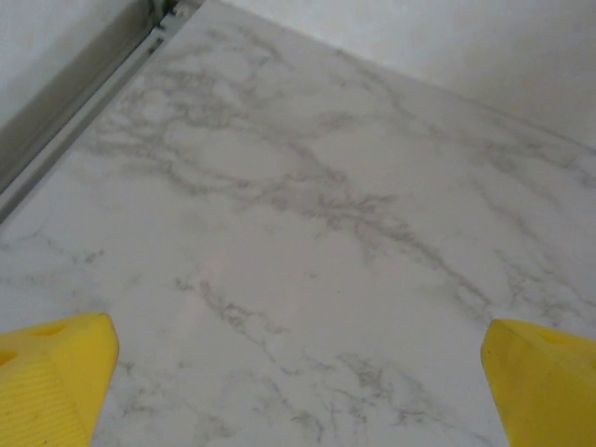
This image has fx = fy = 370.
depth from camera for the metal frame rail at <74, 93>
a. 806 mm
b. 556 mm
c. 384 mm
=> c
depth from camera for point <140, 151>
a. 500 mm
b. 151 mm
c. 335 mm
d. 225 mm
=> c
depth from camera for point <289, 136>
a. 213 mm
b. 367 mm
=> b
depth from camera for point <527, 101>
a. 829 mm
b. 578 mm
c. 403 mm
d. 281 mm
=> c
depth from camera for point <38, 23>
a. 333 mm
b. 152 mm
=> a
